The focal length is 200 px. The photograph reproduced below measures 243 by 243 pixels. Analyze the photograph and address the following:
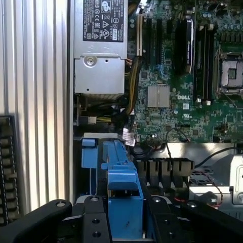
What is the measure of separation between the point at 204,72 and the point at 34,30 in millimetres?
355

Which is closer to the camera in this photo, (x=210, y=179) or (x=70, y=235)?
(x=70, y=235)

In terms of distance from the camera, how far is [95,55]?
24.6cm

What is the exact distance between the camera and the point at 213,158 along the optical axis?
1.441 feet

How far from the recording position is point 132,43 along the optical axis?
39.8 cm

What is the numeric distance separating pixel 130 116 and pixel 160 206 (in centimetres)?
25.8

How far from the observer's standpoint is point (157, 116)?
41.4 cm

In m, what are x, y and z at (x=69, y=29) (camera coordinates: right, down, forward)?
(-0.065, -0.114, 0.242)

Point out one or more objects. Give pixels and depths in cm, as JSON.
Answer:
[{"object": "disk", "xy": [122, 185], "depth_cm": 12.0}]

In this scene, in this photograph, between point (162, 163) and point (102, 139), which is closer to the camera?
point (102, 139)

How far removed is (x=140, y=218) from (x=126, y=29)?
0.720ft

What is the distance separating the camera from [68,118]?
0.801ft

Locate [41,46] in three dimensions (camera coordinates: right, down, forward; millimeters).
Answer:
(-166, -157, 402)

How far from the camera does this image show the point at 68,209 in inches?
3.81

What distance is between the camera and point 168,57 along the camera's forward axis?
0.412m

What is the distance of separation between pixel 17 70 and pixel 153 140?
12.41 inches

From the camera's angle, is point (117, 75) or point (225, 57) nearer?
point (117, 75)

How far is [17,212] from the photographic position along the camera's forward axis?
0.382 metres
